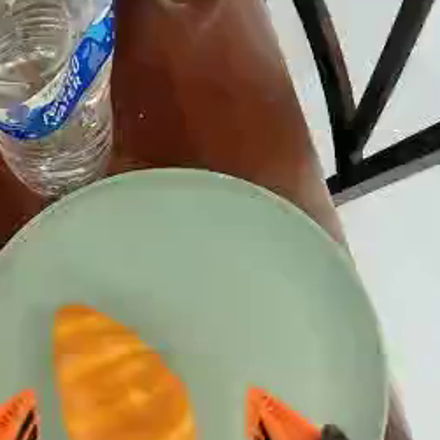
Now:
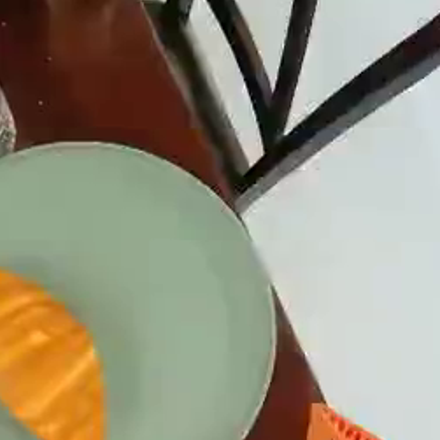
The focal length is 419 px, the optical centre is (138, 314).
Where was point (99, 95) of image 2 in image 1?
[206, 111]
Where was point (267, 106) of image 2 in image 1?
[347, 119]
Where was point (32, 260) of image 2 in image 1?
[119, 299]
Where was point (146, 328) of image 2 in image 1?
[240, 386]
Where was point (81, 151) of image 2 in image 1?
[186, 178]
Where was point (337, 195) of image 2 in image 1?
[382, 210]
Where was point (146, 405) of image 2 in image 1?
out of view
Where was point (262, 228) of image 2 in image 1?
hidden
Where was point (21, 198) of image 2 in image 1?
[113, 227]
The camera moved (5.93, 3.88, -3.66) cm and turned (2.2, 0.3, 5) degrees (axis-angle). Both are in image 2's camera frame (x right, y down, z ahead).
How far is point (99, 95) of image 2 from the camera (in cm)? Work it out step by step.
Same point in image 1: (206, 111)
Lens distortion: small
With the camera's turn undone = (206, 111) rotated by (-2.2, -0.3, -5) degrees = (186, 126)
Shift in x = 186 - 99 = 87 px
Pixels from centre = 186 - 138 = 48 px
Depth = (focal length * move right - pixels from centre * move ahead) / shift = (419 * 5.93 - 48 * (-3.66)) / 87 = (2484.67 - (-175.68)) / 87 = 2660.35 / 87 = 30.6 cm
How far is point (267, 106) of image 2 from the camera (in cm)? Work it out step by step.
Same point in image 1: (347, 119)
Lens distortion: small
With the camera's turn undone = (347, 119) rotated by (-2.2, -0.3, -5) degrees = (324, 122)
Shift in x = 324 - 267 = 57 px
Pixels from centre = 324 - 138 = 186 px
Depth = (focal length * move right - pixels from centre * move ahead) / shift = (419 * 5.93 - 186 * (-3.66)) / 57 = (2484.67 - (-680.76)) / 57 = 3165.43 / 57 = 55.5 cm
